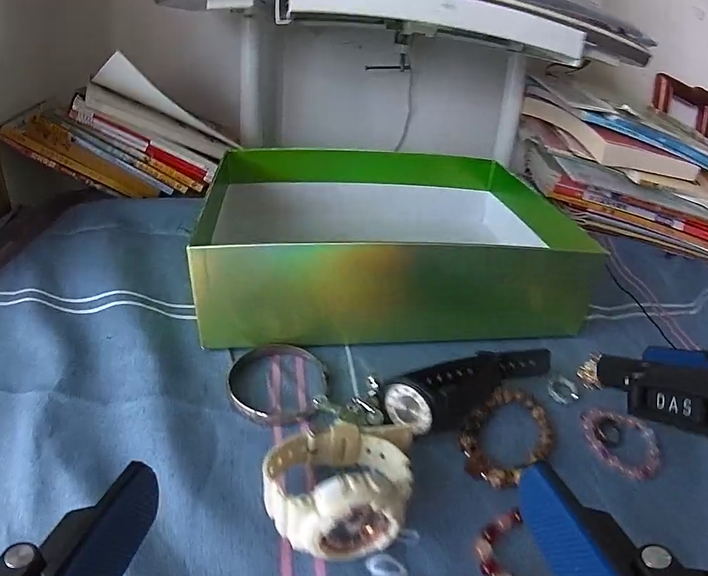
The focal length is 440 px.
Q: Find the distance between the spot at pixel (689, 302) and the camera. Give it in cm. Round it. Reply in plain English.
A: Seen from the camera, the spot at pixel (689, 302) lies at a depth of 37 cm.
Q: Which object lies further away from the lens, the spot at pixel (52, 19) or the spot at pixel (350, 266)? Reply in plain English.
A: In this photo, of the spot at pixel (52, 19) and the spot at pixel (350, 266), the more distant one is the spot at pixel (52, 19).
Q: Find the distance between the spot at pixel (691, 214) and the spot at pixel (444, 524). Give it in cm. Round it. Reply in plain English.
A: A string stretched from the spot at pixel (691, 214) to the spot at pixel (444, 524) would measure 52 cm.
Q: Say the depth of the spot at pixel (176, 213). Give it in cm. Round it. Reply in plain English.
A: From the lens, the spot at pixel (176, 213) is about 43 cm away.
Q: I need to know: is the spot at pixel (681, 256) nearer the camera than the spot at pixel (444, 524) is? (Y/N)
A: N
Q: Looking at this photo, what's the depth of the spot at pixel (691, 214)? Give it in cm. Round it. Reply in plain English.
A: From where the picture was taken, the spot at pixel (691, 214) is about 44 cm away.
